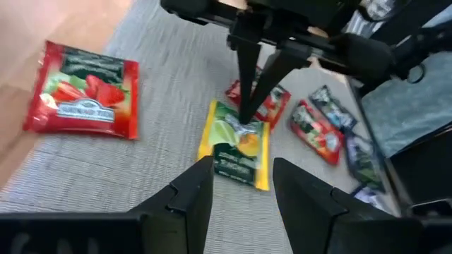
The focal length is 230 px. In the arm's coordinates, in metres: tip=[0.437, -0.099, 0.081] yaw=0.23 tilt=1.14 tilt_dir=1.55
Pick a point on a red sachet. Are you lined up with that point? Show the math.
Red sachet: at (85, 94)
Going straight down, the gripper lands at: (194, 217)
Error right in the picture: about -0.094 m
Error up in the picture: about 0.069 m
Picture right, in the arm's axes = (cos(yaw), sin(yaw)) = (cos(0.23), sin(0.23)) = (0.974, 0.228)
Picture up, in the arm's axes = (-sin(yaw), cos(yaw)) = (-0.228, 0.974)
Move = error right * picture right + error up * picture up = -0.094 * (0.974, 0.228) + 0.069 * (-0.228, 0.974) = (-0.107, 0.046) m
New position = tip + move = (0.437, -0.099) + (-0.107, 0.046) = (0.330, -0.053) m
Length of the move = sqrt((-0.107)^2 + 0.046^2) = 0.116 m
Lined up (within 0.02 m)? 0.116 >= 0.02, so no
